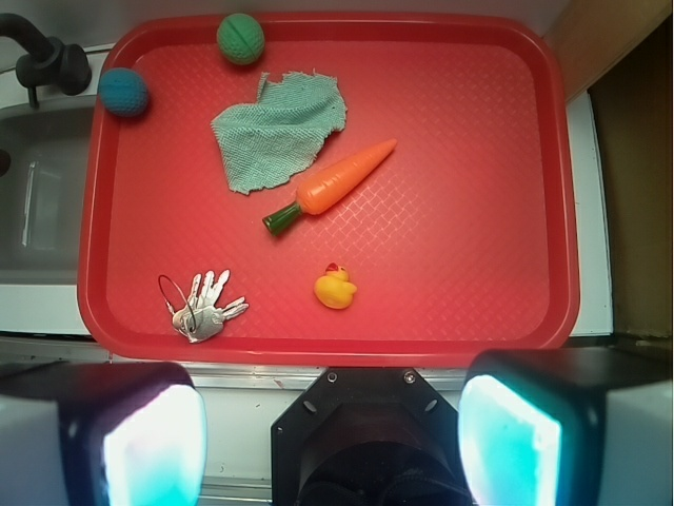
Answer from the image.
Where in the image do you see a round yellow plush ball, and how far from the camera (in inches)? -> not found
Find a blue ball. Give the pixel, then the depth in inches. -> (122, 92), 11.2in
